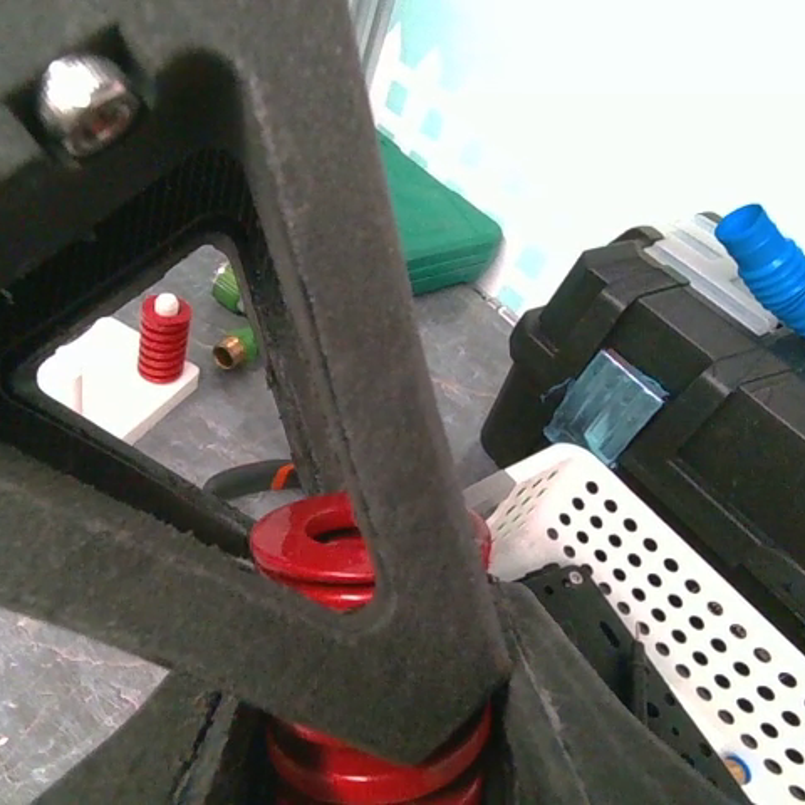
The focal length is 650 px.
What vertical offset, in the gripper frame, lies between the white basket at (x=753, y=695) and the gripper's approach axis?
Answer: 217 millimetres down
Estimate the distance between the fingertips and the green fitting at (x=220, y=280).
Answer: 432 millimetres
What forward distance along the approach axis separates the fingertips from the white basket at (x=753, y=695)?
Answer: 165 millimetres
Is the white basket at (x=753, y=695) to your left, gripper-wise?
Answer: no
